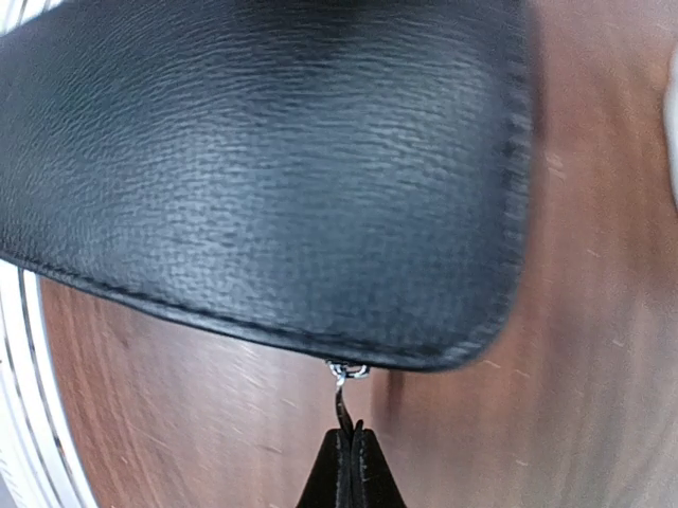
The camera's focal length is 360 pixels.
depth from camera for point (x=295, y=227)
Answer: 10.4 centimetres
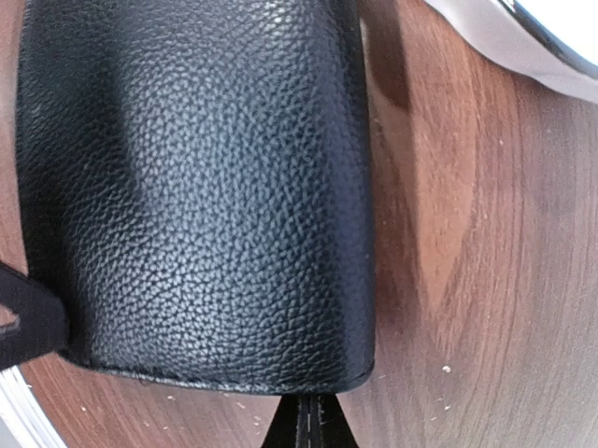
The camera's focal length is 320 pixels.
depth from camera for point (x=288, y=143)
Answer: 6.3 centimetres
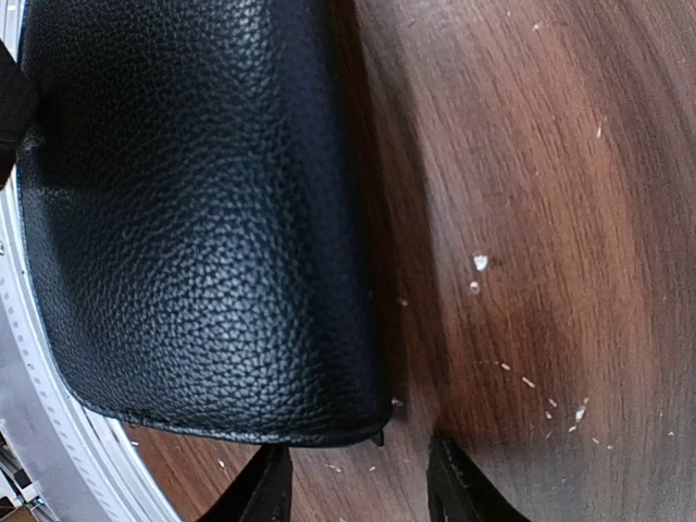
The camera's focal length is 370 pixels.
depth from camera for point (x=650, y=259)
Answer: 6.5 centimetres
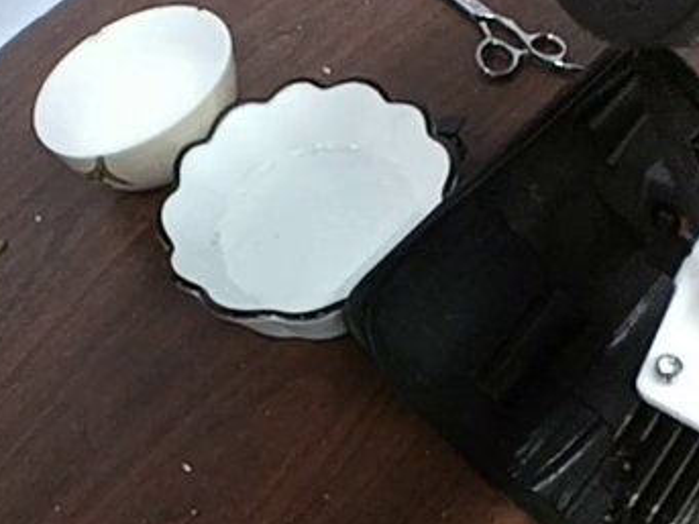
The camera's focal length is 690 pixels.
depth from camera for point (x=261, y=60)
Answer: 43.7 centimetres
